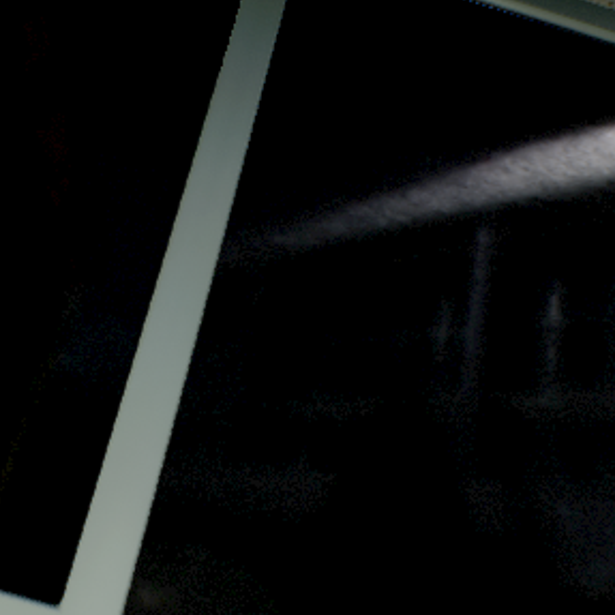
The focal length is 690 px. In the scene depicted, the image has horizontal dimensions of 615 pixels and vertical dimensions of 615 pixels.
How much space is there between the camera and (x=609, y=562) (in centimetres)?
106

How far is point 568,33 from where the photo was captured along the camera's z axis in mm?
1417

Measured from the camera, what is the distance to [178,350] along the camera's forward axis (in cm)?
94

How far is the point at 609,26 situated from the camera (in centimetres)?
141
